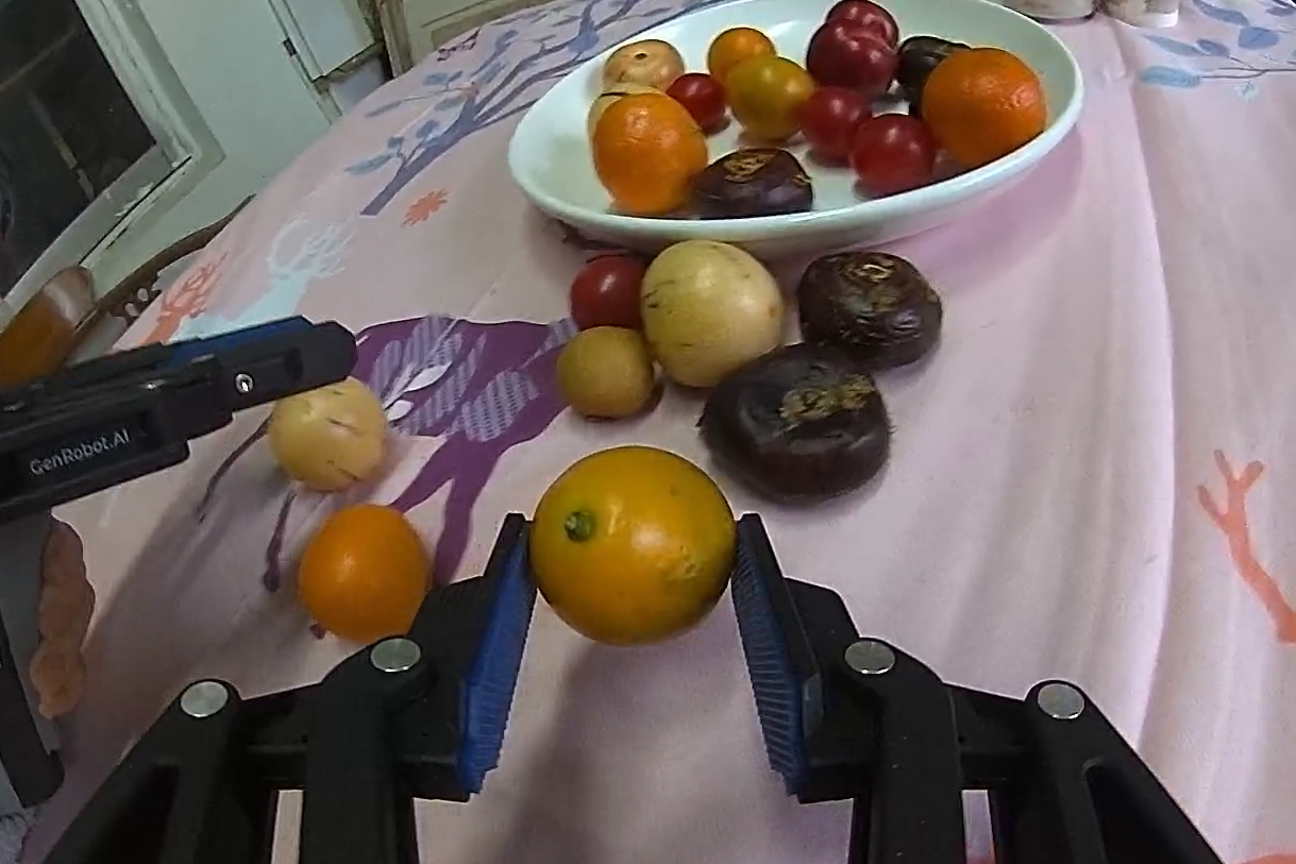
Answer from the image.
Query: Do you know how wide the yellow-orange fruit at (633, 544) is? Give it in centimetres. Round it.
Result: about 4 cm
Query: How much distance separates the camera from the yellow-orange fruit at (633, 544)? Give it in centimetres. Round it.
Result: about 10 cm
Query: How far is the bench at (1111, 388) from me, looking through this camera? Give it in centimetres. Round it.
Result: about 14 cm
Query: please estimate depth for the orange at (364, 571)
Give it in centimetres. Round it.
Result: about 15 cm
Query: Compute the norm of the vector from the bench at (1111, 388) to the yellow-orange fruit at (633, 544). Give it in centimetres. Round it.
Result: about 14 cm
